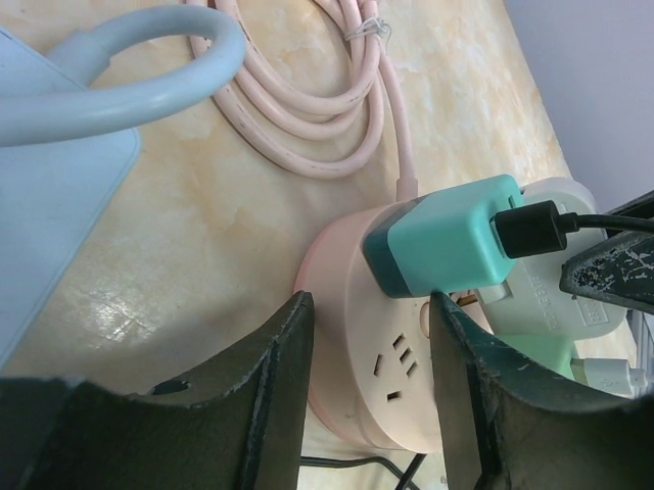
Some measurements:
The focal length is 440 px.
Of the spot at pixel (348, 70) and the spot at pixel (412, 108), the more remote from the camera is the spot at pixel (412, 108).
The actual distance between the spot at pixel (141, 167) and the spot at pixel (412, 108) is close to 166 mm.
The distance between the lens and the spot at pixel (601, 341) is 434 mm.
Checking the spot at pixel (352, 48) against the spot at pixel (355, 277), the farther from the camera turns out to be the spot at pixel (352, 48).
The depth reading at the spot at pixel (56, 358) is 116 mm.
